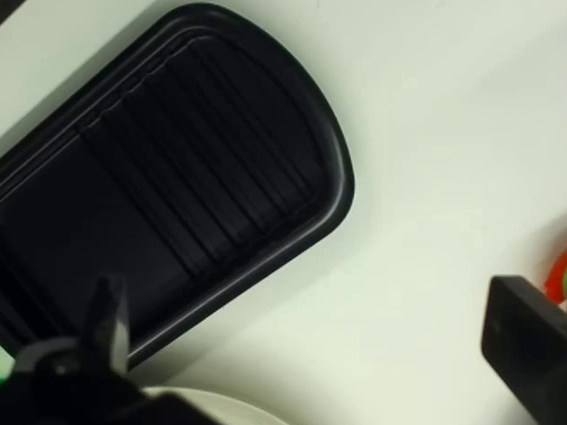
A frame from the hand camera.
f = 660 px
distance between point x=206, y=20 and point x=244, y=360 (centimetres) = 22
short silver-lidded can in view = No.
distance from camera to point x=261, y=91 (centimetres) = 39
black tray position in the image = x=152, y=175
